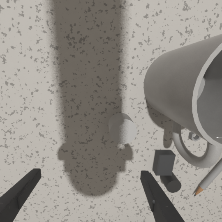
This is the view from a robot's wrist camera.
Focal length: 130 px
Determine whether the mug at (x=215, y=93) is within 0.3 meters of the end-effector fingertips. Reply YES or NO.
YES
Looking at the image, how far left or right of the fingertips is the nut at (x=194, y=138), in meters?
0.137 meters to the right
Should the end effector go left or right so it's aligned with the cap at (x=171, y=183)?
Right
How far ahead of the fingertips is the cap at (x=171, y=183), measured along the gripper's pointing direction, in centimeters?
7.0 centimeters
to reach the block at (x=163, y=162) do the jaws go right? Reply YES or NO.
YES
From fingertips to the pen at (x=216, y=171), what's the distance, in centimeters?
20.9 centimeters
